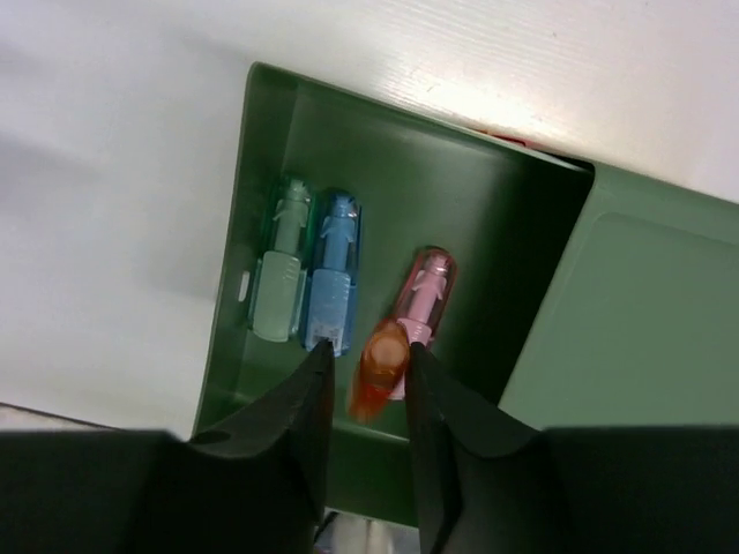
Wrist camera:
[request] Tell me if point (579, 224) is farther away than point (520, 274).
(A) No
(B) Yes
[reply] A
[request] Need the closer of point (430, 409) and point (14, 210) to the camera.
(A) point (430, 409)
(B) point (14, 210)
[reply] A
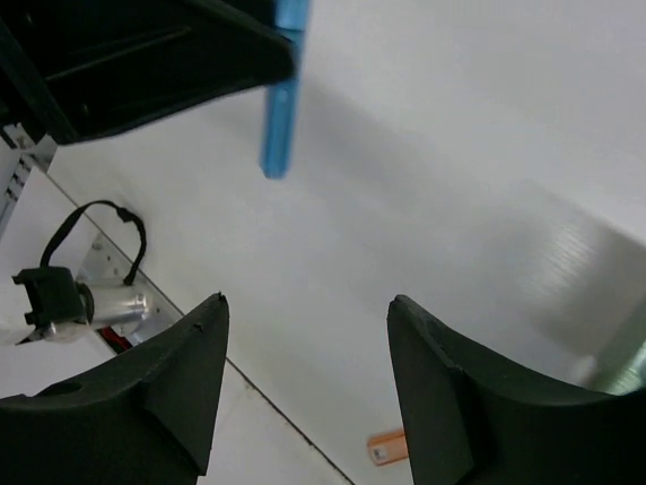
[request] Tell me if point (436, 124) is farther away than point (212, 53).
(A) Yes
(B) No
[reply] A
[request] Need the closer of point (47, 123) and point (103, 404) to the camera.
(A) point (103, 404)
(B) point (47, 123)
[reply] A
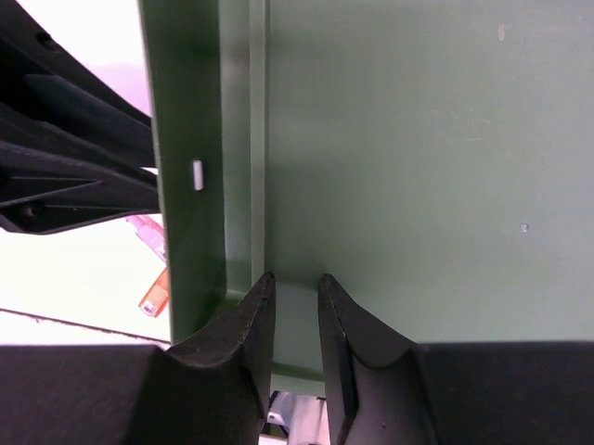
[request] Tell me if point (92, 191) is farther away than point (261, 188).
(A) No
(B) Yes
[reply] B
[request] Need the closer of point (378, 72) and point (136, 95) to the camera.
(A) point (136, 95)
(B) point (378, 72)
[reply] B
